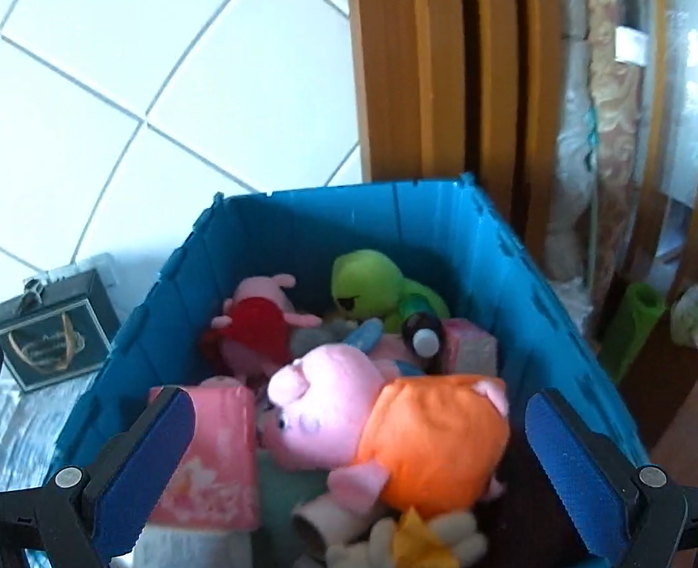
further back: pixel x=137, y=468 or pixel x=296, y=496: pixel x=296, y=496
est. distance pixel x=424, y=95 to pixel x=400, y=1: 19 cm
pixel x=305, y=240 observed depth: 64 cm
closer one (pixel x=53, y=69, pixel x=557, y=68): pixel x=53, y=69
farthest of pixel x=400, y=1 and pixel x=424, y=95: pixel x=424, y=95
